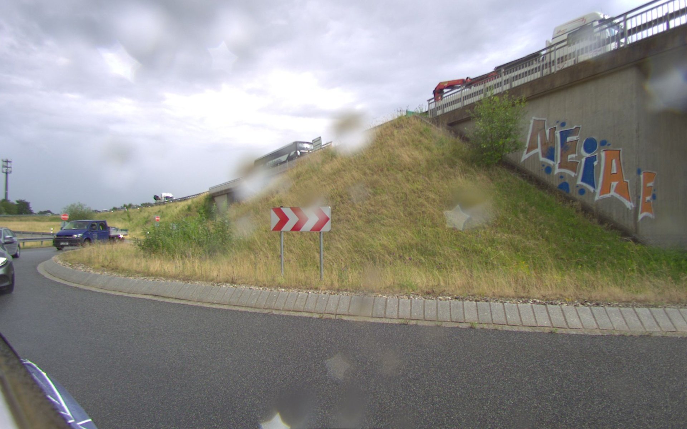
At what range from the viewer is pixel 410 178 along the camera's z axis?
1247 centimetres

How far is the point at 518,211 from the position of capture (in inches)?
407

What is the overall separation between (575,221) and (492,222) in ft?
7.50

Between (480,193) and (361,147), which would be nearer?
(480,193)

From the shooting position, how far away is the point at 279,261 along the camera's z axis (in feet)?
32.7

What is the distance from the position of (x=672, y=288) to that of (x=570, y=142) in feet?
25.0

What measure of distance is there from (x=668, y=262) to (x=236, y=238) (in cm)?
1330

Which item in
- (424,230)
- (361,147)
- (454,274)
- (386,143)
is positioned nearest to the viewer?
(454,274)

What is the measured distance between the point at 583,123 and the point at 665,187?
3.11 m

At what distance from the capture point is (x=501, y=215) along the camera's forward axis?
400 inches

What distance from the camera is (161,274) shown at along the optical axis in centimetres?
845

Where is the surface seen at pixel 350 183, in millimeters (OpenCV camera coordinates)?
(479, -1093, 13423)

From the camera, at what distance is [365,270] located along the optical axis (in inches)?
332

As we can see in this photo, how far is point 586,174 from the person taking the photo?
12.0 meters

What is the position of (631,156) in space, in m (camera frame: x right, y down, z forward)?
(8.90, -1.67, 10.85)

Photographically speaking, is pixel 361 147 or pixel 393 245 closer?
pixel 393 245

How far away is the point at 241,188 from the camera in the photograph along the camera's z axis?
153 ft

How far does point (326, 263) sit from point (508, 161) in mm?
8946

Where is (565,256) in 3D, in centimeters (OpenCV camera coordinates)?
(540, 99, 847)

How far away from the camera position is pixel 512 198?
1093 centimetres

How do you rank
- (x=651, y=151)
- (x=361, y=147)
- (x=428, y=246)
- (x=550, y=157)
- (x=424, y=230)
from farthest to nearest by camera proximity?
(x=361, y=147), (x=550, y=157), (x=651, y=151), (x=424, y=230), (x=428, y=246)

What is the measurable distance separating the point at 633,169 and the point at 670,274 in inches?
193

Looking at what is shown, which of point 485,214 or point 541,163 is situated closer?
point 485,214
